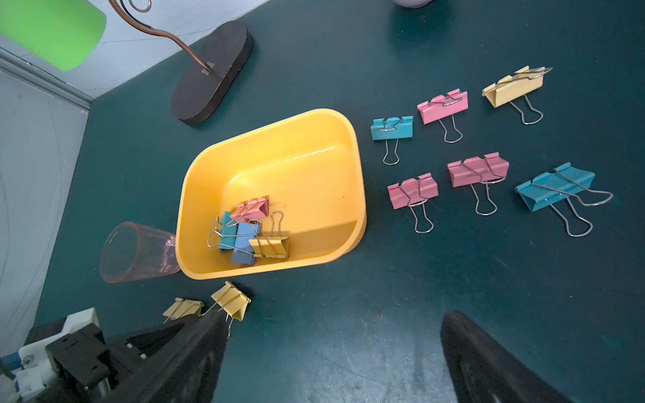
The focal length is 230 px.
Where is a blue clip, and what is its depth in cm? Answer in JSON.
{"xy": [245, 258], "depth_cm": 30.7}
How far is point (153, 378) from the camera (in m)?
0.063
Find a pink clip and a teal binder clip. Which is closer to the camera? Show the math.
Pink clip: pixel (478, 170), depth ≈ 23.6 cm
Teal binder clip: pixel (393, 128), depth ≈ 27.4 cm
Comparison: 23.6 < 27.4
Closer to the camera: pink clip
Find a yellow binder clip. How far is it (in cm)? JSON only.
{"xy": [516, 86], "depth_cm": 25.3}
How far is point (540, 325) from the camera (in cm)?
20.0
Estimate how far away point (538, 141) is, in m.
0.243
